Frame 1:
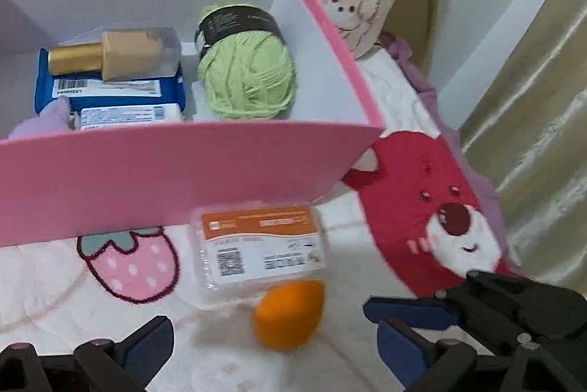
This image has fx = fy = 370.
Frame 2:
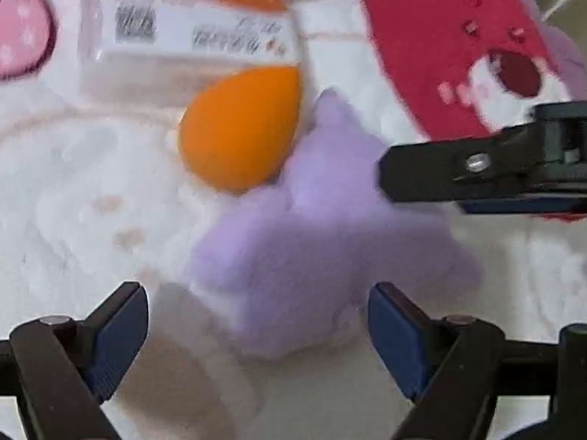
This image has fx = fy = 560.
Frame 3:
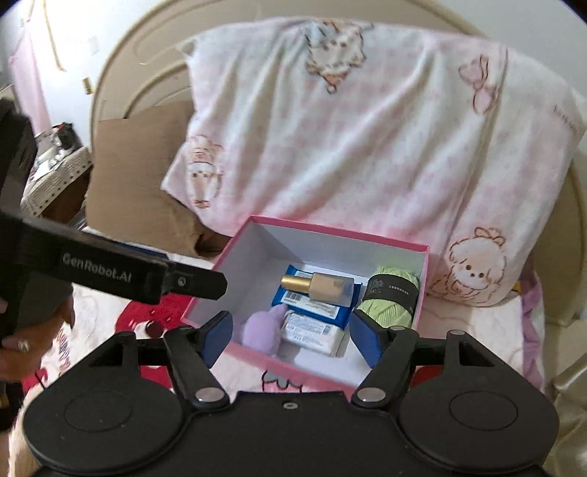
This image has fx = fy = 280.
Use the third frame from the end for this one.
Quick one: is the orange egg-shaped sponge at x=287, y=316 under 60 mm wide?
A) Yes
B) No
A

